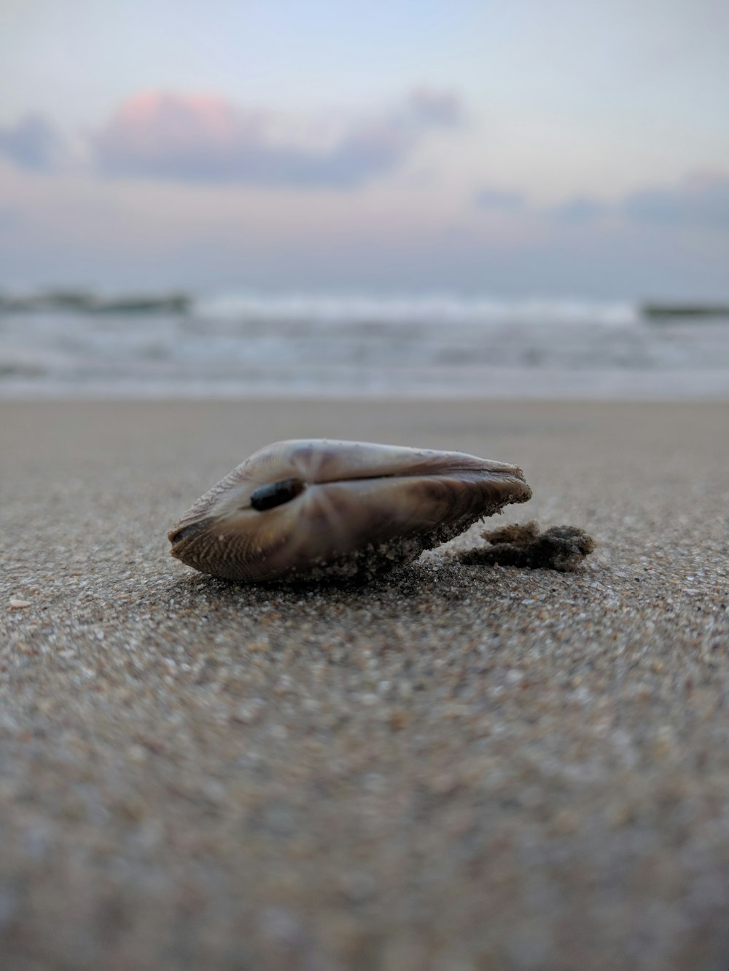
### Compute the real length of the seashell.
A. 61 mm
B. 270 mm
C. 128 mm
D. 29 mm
D

